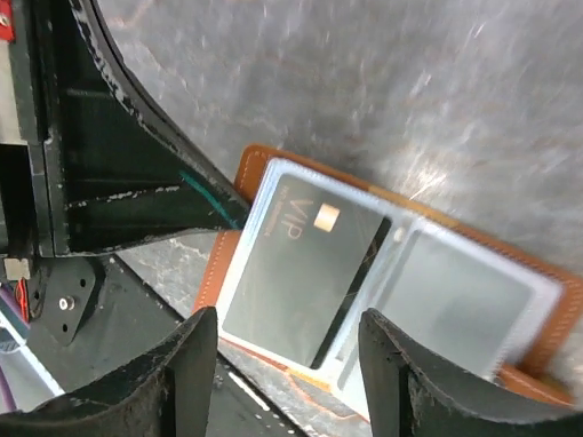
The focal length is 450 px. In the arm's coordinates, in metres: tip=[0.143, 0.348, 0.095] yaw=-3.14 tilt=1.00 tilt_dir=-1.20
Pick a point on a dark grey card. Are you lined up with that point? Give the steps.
Dark grey card: pixel (301, 281)
Going straight down, the gripper lands at: (354, 305)
Gap right in the image ≈ -0.022 m
Gap up in the image ≈ 0.011 m
Image right, in the arm's axes = (cos(yaw), sin(yaw)) = (cos(-3.14), sin(-3.14)) = (-1.000, -0.002)
Image up, in the arm's axes = (-sin(yaw), cos(yaw)) = (0.002, -1.000)
Move = gap right * image right + gap up * image up = -0.022 * (-1.000, -0.002) + 0.011 * (0.002, -1.000) = (0.022, -0.011) m
Target = tip + move = (0.143, 0.348) + (0.022, -0.011) = (0.165, 0.337) m
Distance to move = sqrt(0.022^2 + (-0.011)^2) = 0.025 m
Lined up (within 0.02 m)? 0.025 >= 0.02, so no
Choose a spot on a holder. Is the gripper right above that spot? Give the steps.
Holder: pixel (569, 316)
Going straight down, the gripper lands at: (354, 305)
Gap right in the image ≈ 0.085 m
Gap up in the image ≈ -0.003 m
Image right, in the arm's axes = (cos(yaw), sin(yaw)) = (cos(-3.14), sin(-3.14)) = (-1.000, -0.002)
Image up, in the arm's axes = (-sin(yaw), cos(yaw)) = (0.002, -1.000)
Move = gap right * image right + gap up * image up = 0.085 * (-1.000, -0.002) + (-0.003) * (0.002, -1.000) = (-0.085, 0.003) m
Target = tip + move = (0.143, 0.348) + (-0.085, 0.003) = (0.058, 0.351) m
Distance to move = sqrt((-0.085)^2 + 0.003^2) = 0.085 m
Lined up (within 0.02 m)? 0.085 >= 0.02, so no
